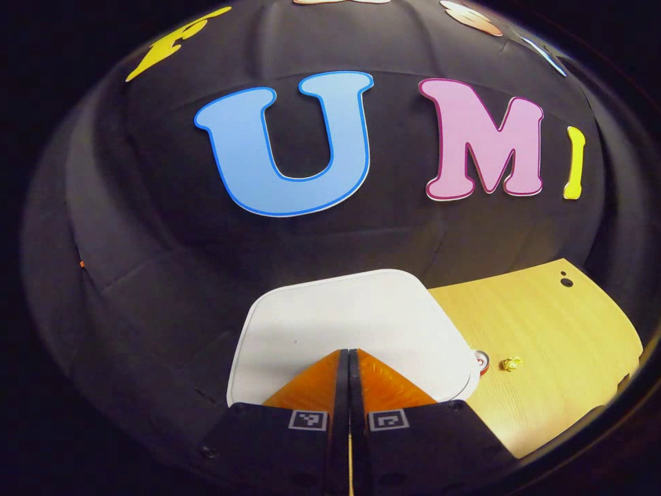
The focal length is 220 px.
**Question:** So how far away from us is the surface at x=331, y=240 in this picture? Reply in plain English.
**Answer:** The surface at x=331, y=240 sits about 50.5 centimeters away.

**Question:** So how far away from us is the small yellow crumpled paper at x=513, y=363 in this picture? Reply in plain English.
**Answer:** The small yellow crumpled paper at x=513, y=363 sits about 28.2 centimeters away.

**Question:** So how far away from us is the surface at x=266, y=317 in this picture? Reply in plain English.
**Answer:** The surface at x=266, y=317 sits about 25.7 centimeters away.

